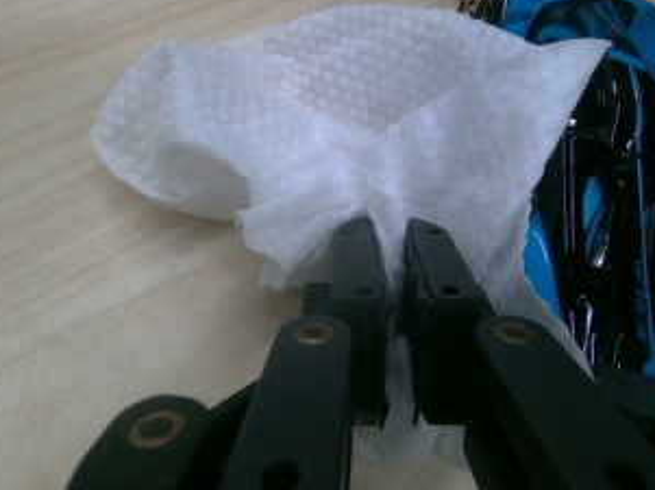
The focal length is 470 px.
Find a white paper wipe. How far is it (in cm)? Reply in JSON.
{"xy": [381, 112], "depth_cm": 10.1}
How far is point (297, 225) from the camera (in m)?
0.089
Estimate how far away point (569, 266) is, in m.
0.103
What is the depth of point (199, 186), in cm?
9.2
